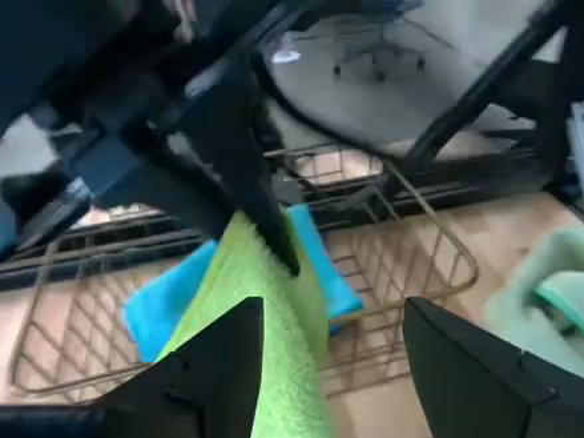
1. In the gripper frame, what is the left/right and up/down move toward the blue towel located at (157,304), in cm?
left 12.9 centimetres, down 11.2 centimetres
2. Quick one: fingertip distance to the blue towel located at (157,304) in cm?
27.8 centimetres
